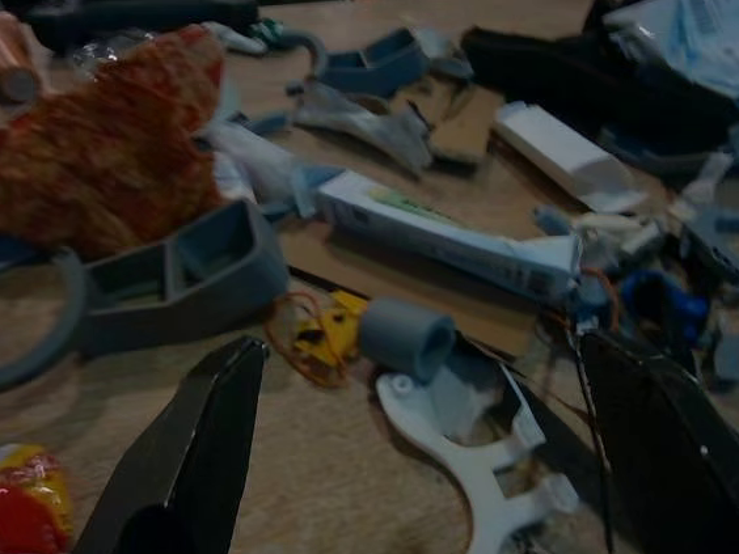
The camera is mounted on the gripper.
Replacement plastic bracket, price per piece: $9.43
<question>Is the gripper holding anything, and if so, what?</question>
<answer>No, nothing</answer>
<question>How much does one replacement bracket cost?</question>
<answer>$9.43</answer>
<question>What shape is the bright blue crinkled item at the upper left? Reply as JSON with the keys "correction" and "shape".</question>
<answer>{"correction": "The crinkled item at the upper left is reddish-orange, not bright blue.", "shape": "irregular and crumpled"}</answer>
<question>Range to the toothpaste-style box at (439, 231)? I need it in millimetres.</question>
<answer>239</answer>
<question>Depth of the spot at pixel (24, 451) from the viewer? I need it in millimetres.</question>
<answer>180</answer>
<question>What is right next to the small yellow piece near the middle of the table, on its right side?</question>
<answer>A short grey tube</answer>
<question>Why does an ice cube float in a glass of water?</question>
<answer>Ice floats because it is less dense than liquid water.</answer>
